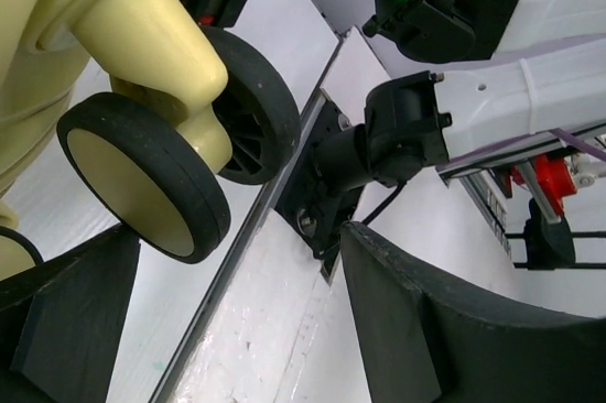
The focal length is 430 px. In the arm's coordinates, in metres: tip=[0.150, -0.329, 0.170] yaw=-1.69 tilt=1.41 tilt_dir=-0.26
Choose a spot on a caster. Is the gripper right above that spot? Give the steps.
Caster: at (147, 175)
Where the gripper would land: (60, 300)
Error right in the image ≈ -0.051 m, after correcting for the viewing angle (in raw pixels, the point is right of the landing spot)
Error up in the image ≈ -0.007 m, after correcting for the viewing angle (in raw pixels, the point is above the landing spot)
Image right, in the arm's axes = (cos(yaw), sin(yaw)) = (cos(-1.69), sin(-1.69)) = (-0.119, -0.993)
Image up, in the arm's axes = (-sin(yaw), cos(yaw)) = (0.993, -0.119)
Move = error right * image right + error up * image up = -0.051 * (-0.119, -0.993) + (-0.007) * (0.993, -0.119) = (-0.001, 0.051) m
New position = tip + move = (0.150, -0.329) + (-0.001, 0.051) = (0.149, -0.278) m
Distance to move = sqrt((-0.001)^2 + 0.051^2) = 0.051 m
Lined up (within 0.02 m)? 0.051 >= 0.02, so no
